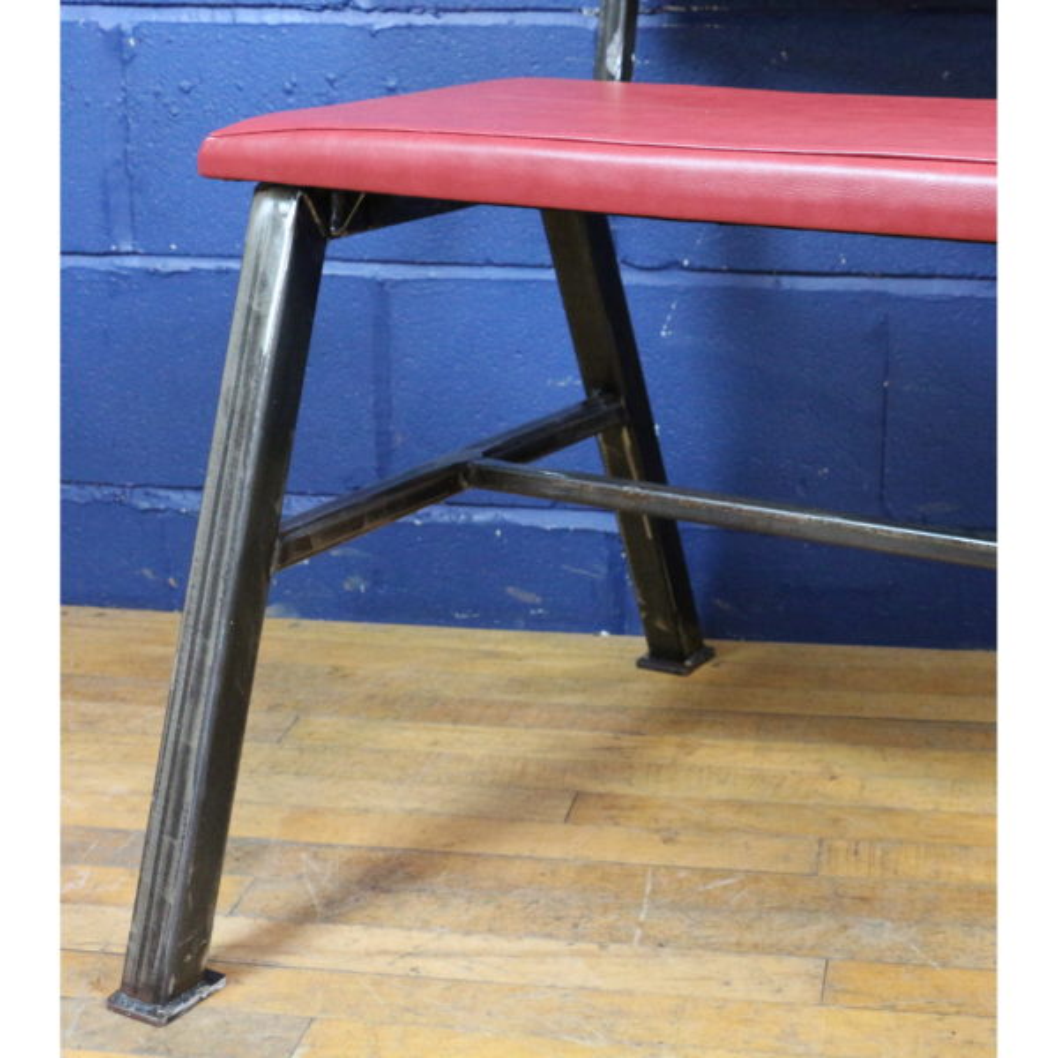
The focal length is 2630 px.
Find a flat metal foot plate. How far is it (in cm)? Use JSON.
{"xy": [168, 1007], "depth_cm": 136.1}
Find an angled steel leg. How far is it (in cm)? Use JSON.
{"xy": [221, 610], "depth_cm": 134.9}
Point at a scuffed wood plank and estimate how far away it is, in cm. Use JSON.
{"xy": [487, 958], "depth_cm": 141.1}
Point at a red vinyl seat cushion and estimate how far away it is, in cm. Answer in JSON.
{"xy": [644, 156], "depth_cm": 123.3}
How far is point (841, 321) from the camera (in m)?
1.83
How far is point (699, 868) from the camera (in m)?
1.52
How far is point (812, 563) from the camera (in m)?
1.90
